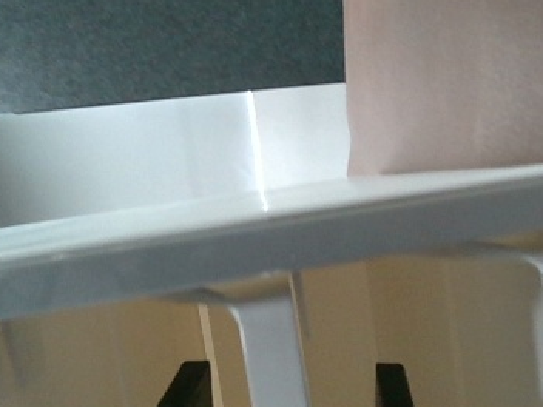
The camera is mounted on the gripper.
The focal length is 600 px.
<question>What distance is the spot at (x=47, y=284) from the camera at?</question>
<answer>12.0 centimeters</answer>
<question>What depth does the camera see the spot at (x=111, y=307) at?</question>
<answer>19.2 centimeters</answer>
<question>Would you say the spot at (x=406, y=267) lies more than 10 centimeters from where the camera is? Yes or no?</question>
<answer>yes</answer>
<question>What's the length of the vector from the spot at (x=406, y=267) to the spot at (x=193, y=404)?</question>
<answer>10.3 centimeters</answer>
